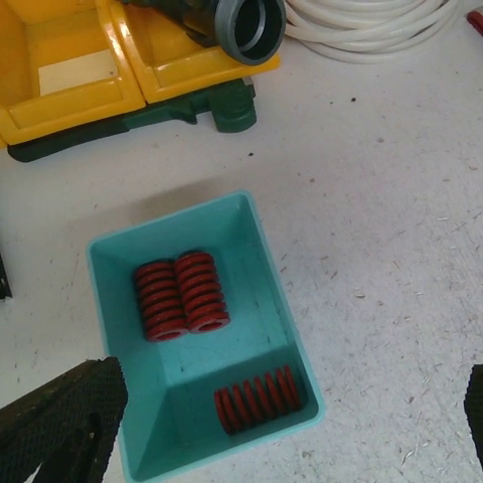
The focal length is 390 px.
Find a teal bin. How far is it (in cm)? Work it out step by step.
Location: (172, 433)
Endpoints: (152, 221), (229, 453)
Size in pixels = sqrt((229 - 152)^2 + (453 - 221)^2) = 244 px
True size: about 14.8 cm
Distance from the camera = focal length * true size / size in pixels = 390 * 14.8 / 244 = 23.7 cm
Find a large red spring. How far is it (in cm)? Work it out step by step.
Location: (248, 407)
Endpoints: (217, 414), (296, 386)
Size in pixels = sqrt((296 - 217)^2 + (414 - 386)^2) = 84 px
True size: about 5.3 cm
Distance from the camera = focal length * true size / size in pixels = 390 * 5.3 / 84 = 24.6 cm
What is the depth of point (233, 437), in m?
0.239
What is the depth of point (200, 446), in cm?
24.8
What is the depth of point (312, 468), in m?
0.263
